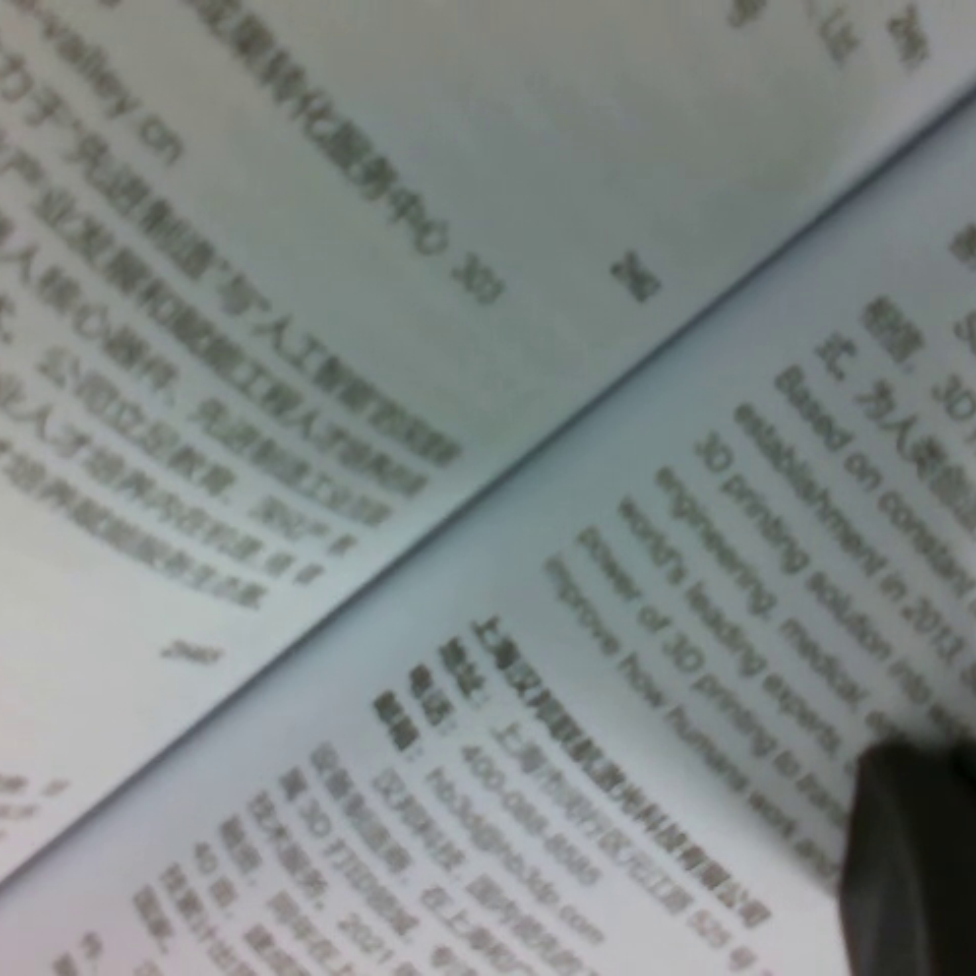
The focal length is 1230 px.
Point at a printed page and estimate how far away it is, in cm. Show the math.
Location: (568, 751)
Edges: (512, 480), (835, 881)
Span in the image = √((835 − 512)² + (881 − 480)²) = 515 px
Actual span ≈ 5.0 cm
Distance = focal length × actual span / span in the image = 1230 × 5.0 / 515 = 11.9 cm
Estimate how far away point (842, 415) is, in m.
0.115
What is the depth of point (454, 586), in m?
0.122
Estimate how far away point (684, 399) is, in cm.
11.9
